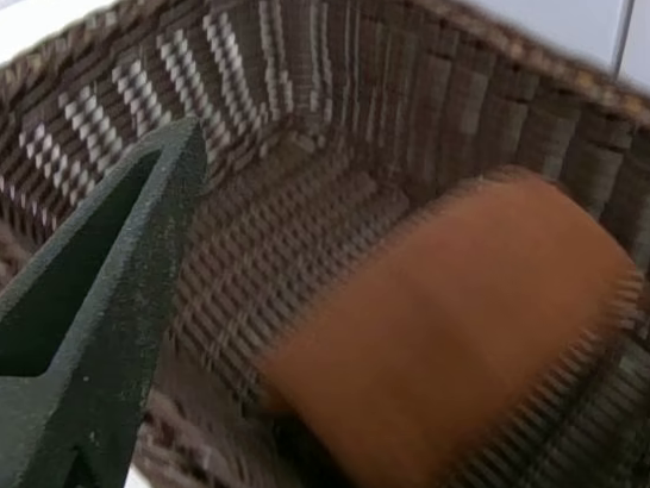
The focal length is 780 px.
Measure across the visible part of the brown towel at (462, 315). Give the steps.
Real span: about 12.1 cm
Opposite edges: (324, 444), (579, 207)
Span in the image = sqrt((579 - 324)^2 + (444 - 207)^2) = 348 px
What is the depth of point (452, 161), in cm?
34.8
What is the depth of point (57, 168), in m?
0.31
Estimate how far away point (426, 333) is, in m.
0.25
